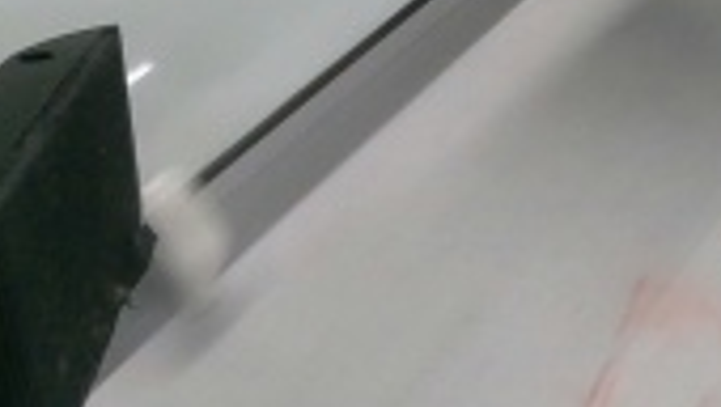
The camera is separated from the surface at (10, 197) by 7.7 cm.
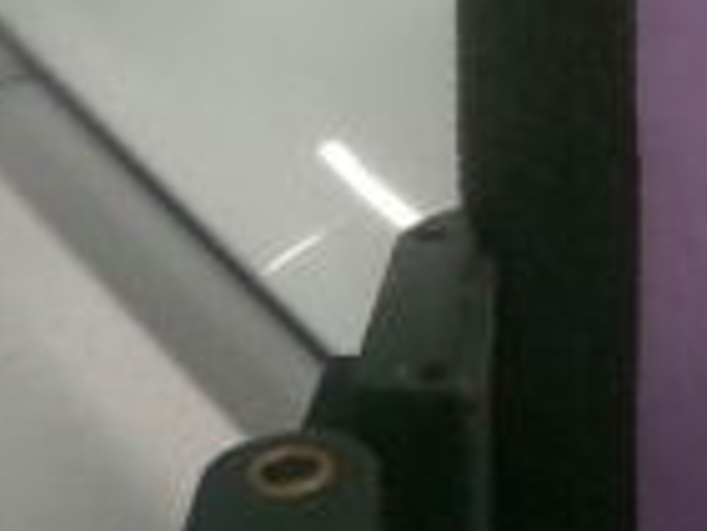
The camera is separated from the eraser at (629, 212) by 8.6 cm.
